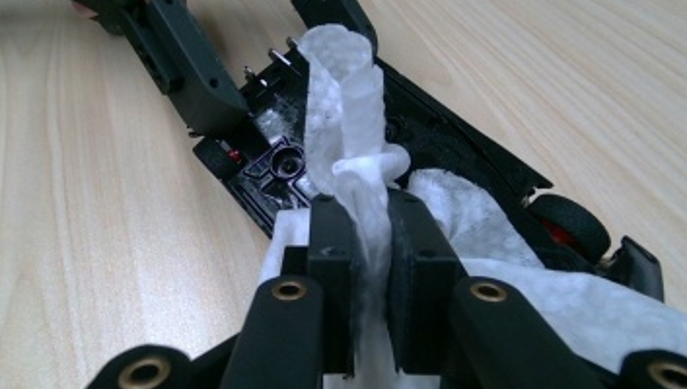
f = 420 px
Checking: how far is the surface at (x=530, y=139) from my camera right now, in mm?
178 millimetres, roughly.
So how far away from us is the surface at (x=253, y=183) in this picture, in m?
Its depth is about 0.142 metres.
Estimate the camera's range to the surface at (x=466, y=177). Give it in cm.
Depth: 10.1 centimetres.
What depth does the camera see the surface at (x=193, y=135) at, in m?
0.140 metres, roughly.
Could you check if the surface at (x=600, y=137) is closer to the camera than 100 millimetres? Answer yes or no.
no
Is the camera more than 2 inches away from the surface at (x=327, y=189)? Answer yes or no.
yes
